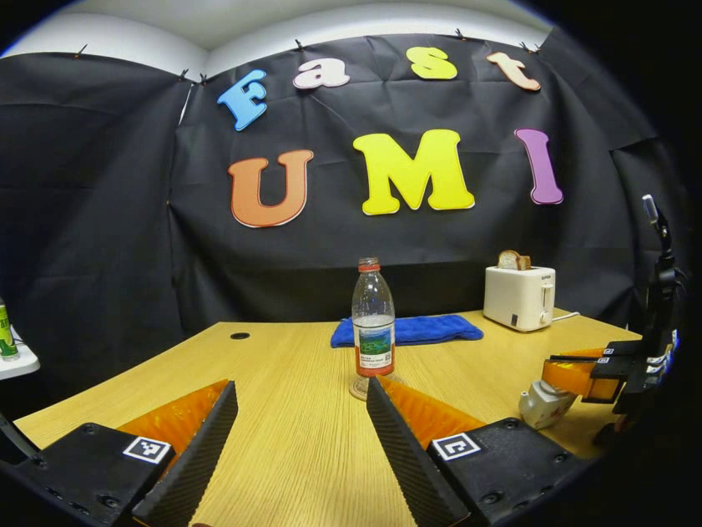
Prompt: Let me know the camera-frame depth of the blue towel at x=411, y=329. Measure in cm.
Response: 54.0cm.

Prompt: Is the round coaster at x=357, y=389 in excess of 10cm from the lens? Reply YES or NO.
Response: YES.

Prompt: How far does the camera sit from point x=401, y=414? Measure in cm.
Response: 9.7cm.

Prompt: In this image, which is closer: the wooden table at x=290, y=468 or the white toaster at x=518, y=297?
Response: The wooden table.

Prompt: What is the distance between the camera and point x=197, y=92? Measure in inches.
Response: 29.5in.

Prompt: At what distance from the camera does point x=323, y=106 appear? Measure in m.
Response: 0.712m.

